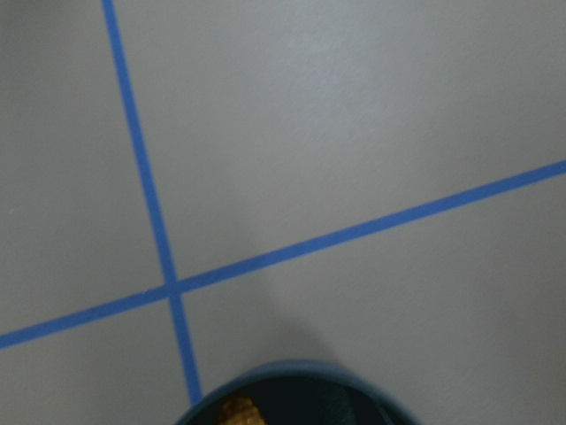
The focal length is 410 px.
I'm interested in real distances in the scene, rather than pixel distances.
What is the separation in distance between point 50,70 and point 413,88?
31.2 centimetres

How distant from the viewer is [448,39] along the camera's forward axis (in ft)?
1.15

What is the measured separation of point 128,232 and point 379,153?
20.9 centimetres

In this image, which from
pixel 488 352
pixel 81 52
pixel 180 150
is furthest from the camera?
pixel 81 52

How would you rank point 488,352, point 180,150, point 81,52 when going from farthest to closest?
1. point 81,52
2. point 180,150
3. point 488,352

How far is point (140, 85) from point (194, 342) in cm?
21.6

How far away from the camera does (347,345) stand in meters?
0.30

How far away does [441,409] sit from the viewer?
11.29 inches

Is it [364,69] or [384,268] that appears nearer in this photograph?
[384,268]

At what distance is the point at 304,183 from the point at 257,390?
157 millimetres

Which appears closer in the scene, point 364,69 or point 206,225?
point 206,225

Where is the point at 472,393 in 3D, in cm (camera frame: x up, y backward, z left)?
(-13.0, -28.9, -13.5)

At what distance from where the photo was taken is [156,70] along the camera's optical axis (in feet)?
1.15

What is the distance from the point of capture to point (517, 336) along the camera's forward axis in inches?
11.70

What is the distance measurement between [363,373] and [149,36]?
0.33 m

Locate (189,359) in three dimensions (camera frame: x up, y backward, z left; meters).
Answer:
(-0.108, -0.297, 0.068)

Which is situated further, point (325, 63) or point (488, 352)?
point (325, 63)

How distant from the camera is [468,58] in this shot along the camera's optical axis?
34.7 centimetres

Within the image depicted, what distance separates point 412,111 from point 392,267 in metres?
0.13

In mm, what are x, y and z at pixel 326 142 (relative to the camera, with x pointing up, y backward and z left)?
(56, -333, -36)

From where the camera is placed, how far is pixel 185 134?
337mm

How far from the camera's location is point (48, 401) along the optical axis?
293mm

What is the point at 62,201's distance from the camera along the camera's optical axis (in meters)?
0.33
